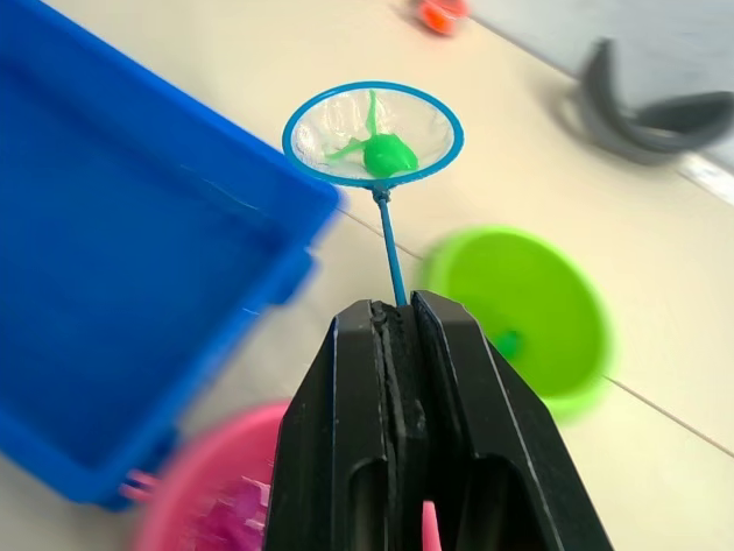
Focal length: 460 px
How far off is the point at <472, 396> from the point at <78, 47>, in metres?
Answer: about 0.332 metres
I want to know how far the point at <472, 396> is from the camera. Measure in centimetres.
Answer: about 6.1 centimetres
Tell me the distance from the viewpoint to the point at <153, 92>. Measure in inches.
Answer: about 11.0 inches
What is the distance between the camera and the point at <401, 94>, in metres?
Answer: about 0.198 metres
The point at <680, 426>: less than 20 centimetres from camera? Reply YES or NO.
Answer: NO
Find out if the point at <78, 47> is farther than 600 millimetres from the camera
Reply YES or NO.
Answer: NO
